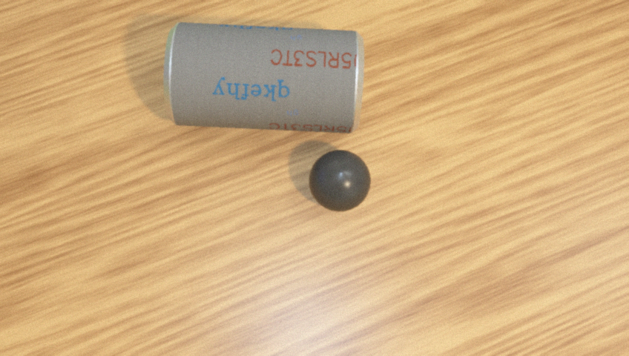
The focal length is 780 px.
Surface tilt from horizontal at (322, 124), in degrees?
~80 deg
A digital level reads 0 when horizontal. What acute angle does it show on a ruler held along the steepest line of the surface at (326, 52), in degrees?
~7 deg
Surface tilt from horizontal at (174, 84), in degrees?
~36 deg
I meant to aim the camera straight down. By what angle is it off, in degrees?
~18 deg
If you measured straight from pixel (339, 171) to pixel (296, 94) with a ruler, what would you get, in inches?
~2.1in
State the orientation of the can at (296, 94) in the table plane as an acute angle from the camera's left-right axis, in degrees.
~2 deg
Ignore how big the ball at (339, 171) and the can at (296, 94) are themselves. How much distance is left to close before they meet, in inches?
~0.5in
